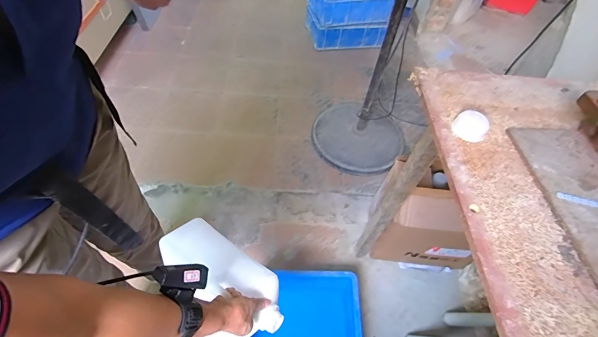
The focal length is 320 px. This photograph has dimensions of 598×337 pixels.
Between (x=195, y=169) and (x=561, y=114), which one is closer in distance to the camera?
(x=561, y=114)

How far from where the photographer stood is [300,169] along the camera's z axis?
1437mm

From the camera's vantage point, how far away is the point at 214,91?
1.806 m

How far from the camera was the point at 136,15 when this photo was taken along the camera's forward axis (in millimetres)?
1999

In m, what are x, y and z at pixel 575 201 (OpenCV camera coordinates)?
(0.349, 0.041, 0.403)

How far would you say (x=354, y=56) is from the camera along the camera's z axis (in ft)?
6.749

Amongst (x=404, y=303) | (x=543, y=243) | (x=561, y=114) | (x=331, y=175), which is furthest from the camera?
(x=331, y=175)

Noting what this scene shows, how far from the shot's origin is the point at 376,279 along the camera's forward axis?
116.7 cm

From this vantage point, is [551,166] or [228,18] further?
[228,18]

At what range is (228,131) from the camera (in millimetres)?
1617

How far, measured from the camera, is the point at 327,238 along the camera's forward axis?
1.263 m

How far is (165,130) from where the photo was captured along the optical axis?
1.608m

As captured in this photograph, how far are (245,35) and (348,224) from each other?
5.012 ft

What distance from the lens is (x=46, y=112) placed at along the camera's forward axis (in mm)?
260

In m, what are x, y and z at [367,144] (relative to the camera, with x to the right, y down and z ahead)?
(0.328, -0.114, 1.523)

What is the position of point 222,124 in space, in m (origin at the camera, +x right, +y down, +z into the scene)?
(-0.397, -0.225, 1.654)

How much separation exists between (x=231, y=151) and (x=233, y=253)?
930 mm

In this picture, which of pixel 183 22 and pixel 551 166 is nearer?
pixel 551 166

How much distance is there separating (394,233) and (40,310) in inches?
38.56

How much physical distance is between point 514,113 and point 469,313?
83.6 centimetres

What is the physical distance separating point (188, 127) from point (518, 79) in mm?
1432

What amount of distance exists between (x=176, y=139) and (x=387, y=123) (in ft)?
3.446

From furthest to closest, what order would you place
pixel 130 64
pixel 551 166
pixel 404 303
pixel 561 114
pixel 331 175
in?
pixel 130 64 > pixel 331 175 > pixel 404 303 > pixel 561 114 > pixel 551 166
